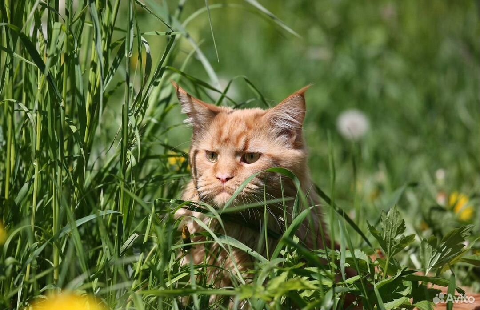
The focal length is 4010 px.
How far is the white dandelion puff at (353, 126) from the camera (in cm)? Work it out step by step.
Opposite edges: (336, 125), (370, 125)
Physical size ≈ 4.1 cm
Size in the image = 370 - 336 = 34 px
Distance = focal length * physical size / size in the image = 4010 * 4.1 / 34 = 483.6 cm
